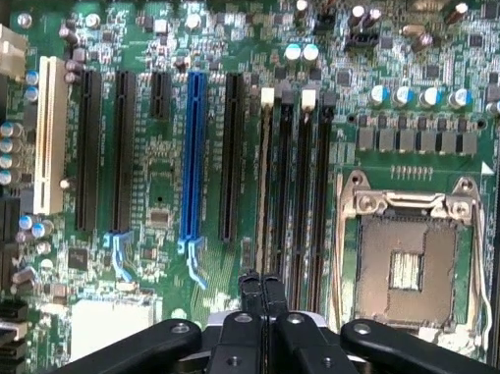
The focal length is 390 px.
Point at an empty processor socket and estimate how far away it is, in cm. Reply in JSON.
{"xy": [409, 267], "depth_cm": 20.3}
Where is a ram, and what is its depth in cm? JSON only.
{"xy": [266, 175], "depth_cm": 20.9}
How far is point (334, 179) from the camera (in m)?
0.207
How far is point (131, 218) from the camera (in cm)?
22.0
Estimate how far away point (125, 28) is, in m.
0.219
